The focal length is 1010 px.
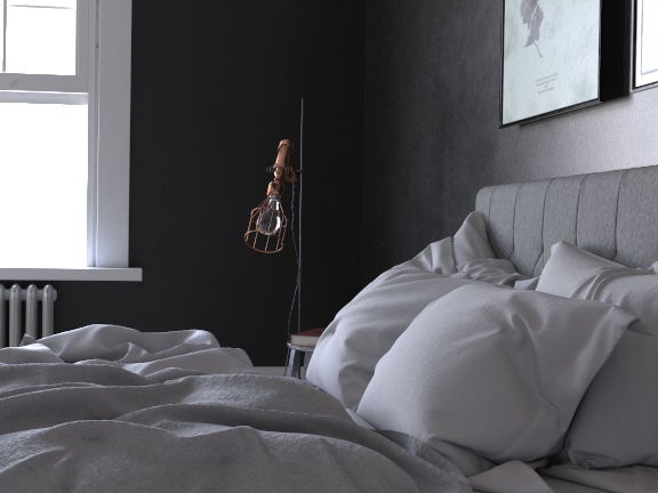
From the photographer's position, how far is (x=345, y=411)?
243 centimetres

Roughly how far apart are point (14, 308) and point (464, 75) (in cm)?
267

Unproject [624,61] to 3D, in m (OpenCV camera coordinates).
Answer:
(0.86, -0.54, 3.03)

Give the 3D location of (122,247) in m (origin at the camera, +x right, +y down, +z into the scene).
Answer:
(-1.17, 0.00, 5.69)

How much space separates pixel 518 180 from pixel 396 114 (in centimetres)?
171

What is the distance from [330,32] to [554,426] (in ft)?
13.9

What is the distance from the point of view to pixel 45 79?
5611 millimetres

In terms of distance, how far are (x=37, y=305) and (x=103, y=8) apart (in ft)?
5.62

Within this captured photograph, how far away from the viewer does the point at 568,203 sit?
3.00 metres

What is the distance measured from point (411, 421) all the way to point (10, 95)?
4.10 m

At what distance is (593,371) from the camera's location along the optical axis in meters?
2.12

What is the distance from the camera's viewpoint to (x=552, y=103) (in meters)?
3.39

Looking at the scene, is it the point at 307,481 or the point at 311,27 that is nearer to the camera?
the point at 307,481

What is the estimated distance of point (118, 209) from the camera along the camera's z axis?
568cm

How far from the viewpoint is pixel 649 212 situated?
2.55m

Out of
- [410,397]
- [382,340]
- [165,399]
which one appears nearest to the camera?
[410,397]

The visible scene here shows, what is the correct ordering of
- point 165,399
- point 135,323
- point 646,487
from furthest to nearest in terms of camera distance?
point 135,323 → point 165,399 → point 646,487

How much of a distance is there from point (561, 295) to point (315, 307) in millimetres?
3607

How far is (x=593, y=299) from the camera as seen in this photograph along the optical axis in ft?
7.81

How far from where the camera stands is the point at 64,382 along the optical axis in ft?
8.74

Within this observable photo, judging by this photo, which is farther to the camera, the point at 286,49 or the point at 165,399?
the point at 286,49

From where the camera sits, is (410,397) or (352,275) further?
(352,275)

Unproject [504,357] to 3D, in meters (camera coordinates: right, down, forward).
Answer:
(0.38, 0.24, 2.24)
